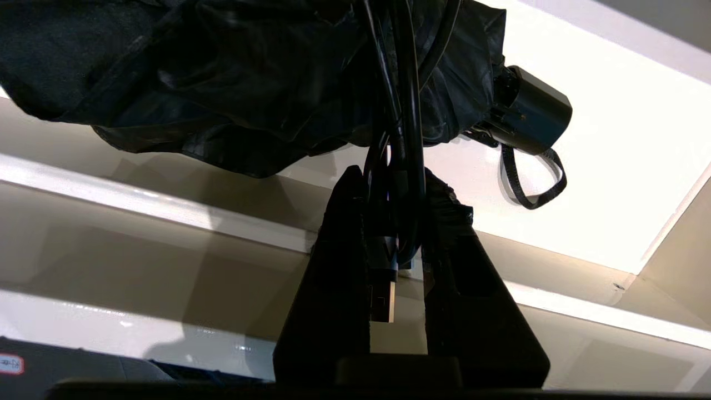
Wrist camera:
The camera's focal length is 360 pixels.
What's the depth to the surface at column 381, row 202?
12.7 cm
